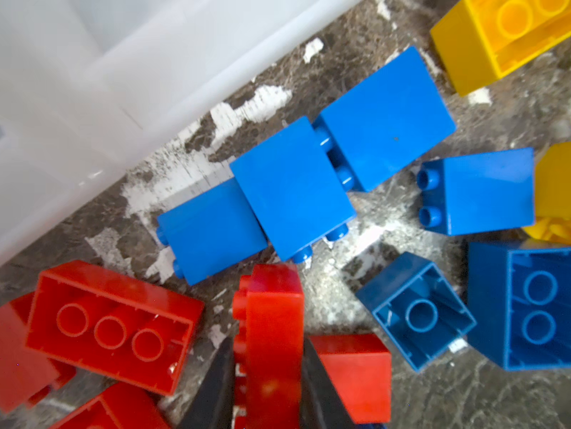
Distance of the bins at (42, 111) relative to the red lego at (272, 315)?
Options: 13.3 cm | 8.7 cm | 5.7 cm | 3.7 cm
8.7 cm
Distance of pixel (201, 413) relative to pixel (516, 385)?
Options: 67.5 cm | 16.6 cm | 33.5 cm
16.6 cm
Distance of pixel (184, 192) relative to pixel (121, 344)?
Options: 12.7 cm | 3.7 cm | 6.8 cm | 23.5 cm
6.8 cm
